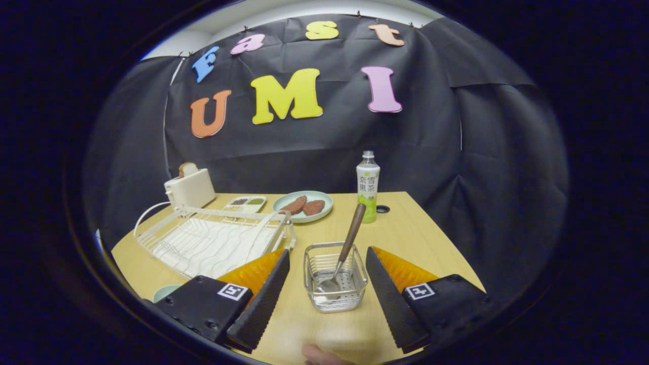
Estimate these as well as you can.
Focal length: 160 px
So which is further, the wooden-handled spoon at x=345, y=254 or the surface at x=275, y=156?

The surface at x=275, y=156.

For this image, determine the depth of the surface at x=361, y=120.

Roughly 25.5 inches.

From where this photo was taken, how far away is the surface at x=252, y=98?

Roughly 24.5 inches.

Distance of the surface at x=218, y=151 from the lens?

Roughly 28.1 inches.

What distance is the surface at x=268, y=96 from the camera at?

Roughly 24.5 inches.

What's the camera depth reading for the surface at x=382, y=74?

Roughly 21.8 inches.

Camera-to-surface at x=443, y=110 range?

Roughly 22.6 inches.

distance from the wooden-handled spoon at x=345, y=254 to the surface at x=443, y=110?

Roughly 33.8 inches.

